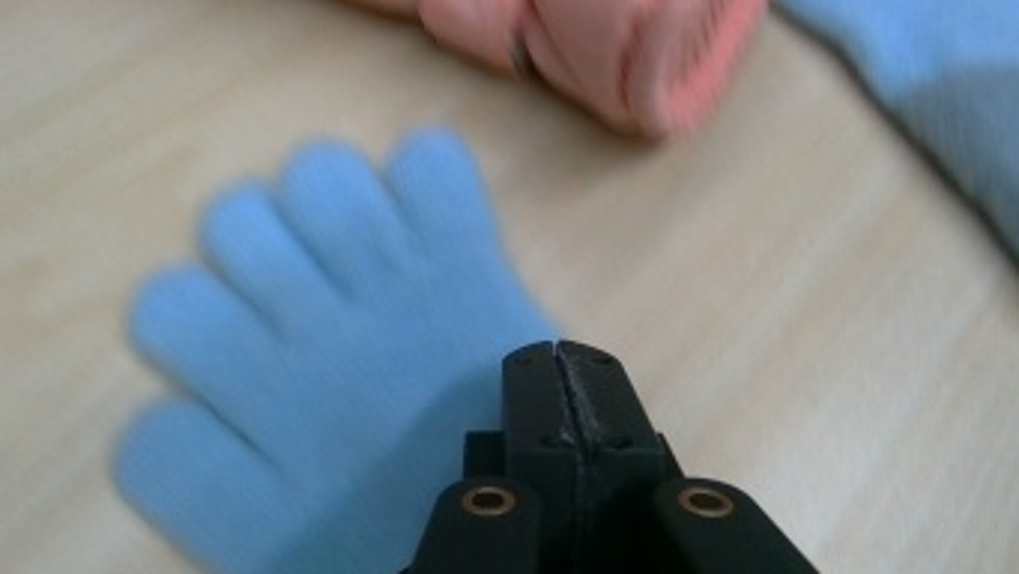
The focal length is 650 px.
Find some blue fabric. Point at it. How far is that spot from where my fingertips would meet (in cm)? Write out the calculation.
Where the fingertips would meet: at (554, 399), depth ≈ 11.4 cm
Blue fabric: at (330, 336), depth ≈ 13.1 cm
Forward = object depth − fingertip depth = 13.1 − 11.4 = 1.7 cm
Right of the fingertips ≈ -4.4 cm
Down from the fingertips ≈ -1.1 cm
Distance = √(forward² + right² + down²) = √(1.7² + (-4.4)² + (-1.1)²) = 4.8 cm
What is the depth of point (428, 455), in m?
0.123
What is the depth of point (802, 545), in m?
0.123
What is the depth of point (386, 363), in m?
0.129
